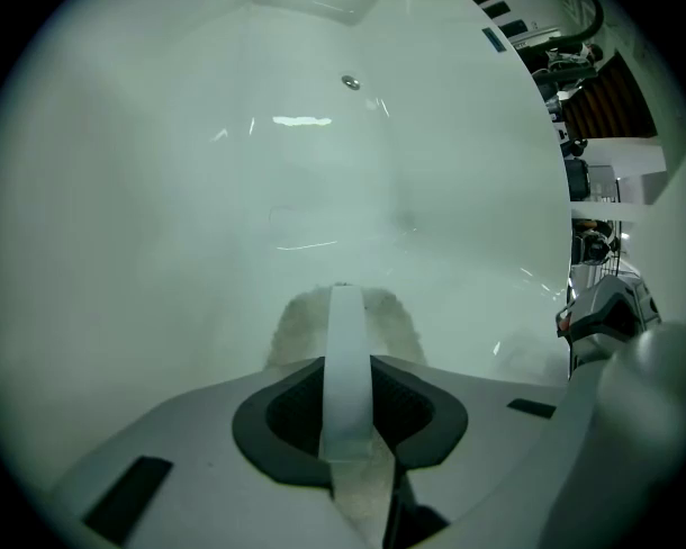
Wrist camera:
Prompt: Quick one: depth of the spot at pixel x=270, y=209? Answer in a sentence.
Response: Its depth is about 308 mm.

Prompt: Report the depth value at the spot at pixel x=477, y=236. Answer in a sentence.
Response: It's 371 mm away.

Prompt: From where this photo was taken, how far away is the spot at pixel x=308, y=161? Tell me briefly.
Response: 333 mm.

Prompt: Is the camera more than 940 mm away from the spot at pixel x=426, y=226?
Response: no

